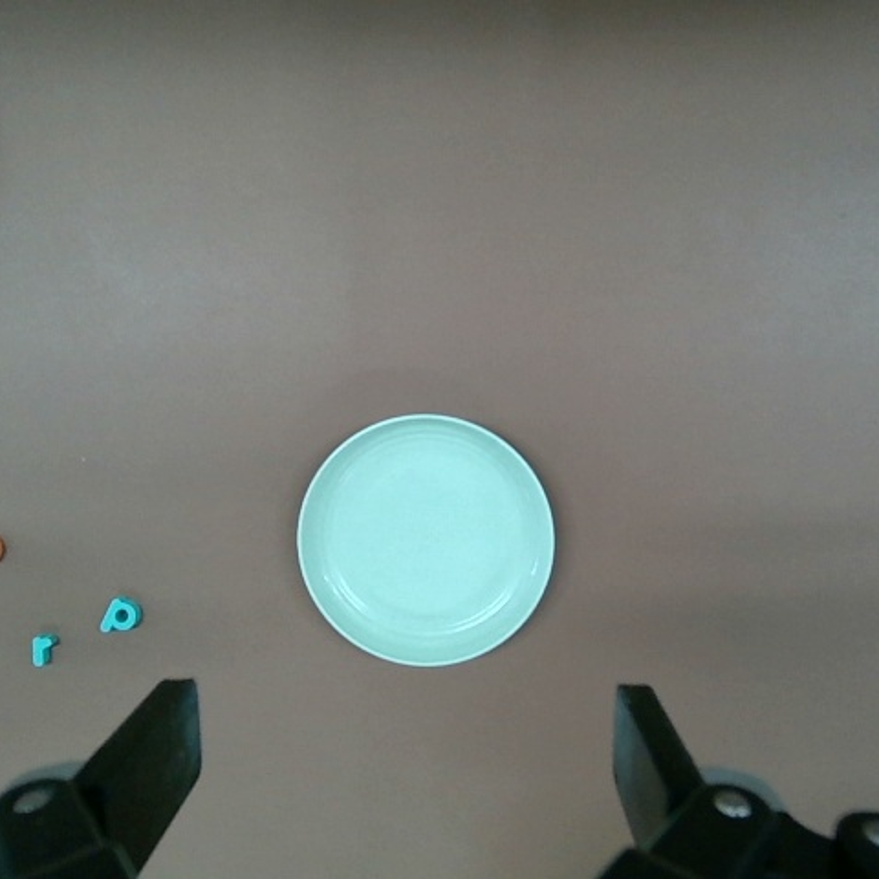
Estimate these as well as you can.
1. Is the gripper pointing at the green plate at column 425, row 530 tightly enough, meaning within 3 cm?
nope
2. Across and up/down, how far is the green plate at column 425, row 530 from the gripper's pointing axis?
1.3 cm left, 5.6 cm down
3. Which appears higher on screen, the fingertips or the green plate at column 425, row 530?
the green plate at column 425, row 530
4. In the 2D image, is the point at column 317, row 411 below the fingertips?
nope
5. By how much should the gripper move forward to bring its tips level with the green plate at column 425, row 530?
around 39.7 cm
